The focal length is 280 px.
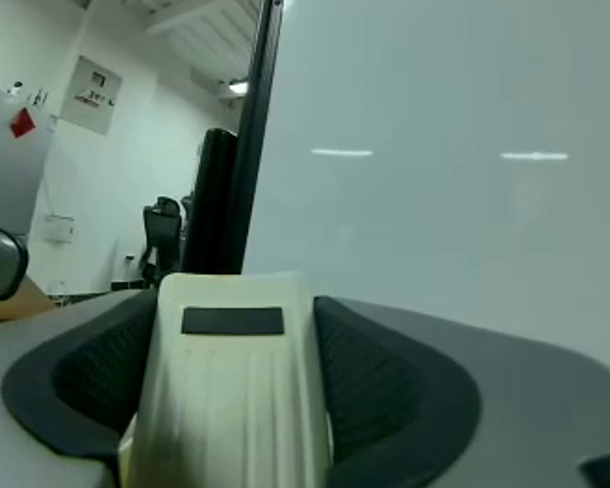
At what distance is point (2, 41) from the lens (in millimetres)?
897

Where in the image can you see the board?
[523,62]

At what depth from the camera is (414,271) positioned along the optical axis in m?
0.14

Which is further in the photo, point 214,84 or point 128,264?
point 214,84

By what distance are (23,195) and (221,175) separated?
6.317ft

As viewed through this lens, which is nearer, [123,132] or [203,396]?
[203,396]

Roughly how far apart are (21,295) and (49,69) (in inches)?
81.75

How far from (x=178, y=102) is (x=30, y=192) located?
1858 millimetres

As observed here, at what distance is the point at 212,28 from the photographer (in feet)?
6.67

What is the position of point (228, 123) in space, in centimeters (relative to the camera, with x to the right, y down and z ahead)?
(-98.8, -158.8, 337.9)

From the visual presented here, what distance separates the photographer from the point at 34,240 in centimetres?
152.7

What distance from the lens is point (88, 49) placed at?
1.46 metres

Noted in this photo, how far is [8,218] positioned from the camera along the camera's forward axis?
110.2 cm

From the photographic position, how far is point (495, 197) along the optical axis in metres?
0.13

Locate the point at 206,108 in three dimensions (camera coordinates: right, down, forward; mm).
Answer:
(-1154, -1599, 2922)

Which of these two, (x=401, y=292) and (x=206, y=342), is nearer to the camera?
(x=206, y=342)

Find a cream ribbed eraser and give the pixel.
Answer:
(228, 433)

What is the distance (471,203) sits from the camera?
0.13 meters

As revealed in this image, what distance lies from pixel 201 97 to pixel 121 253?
199.7 centimetres
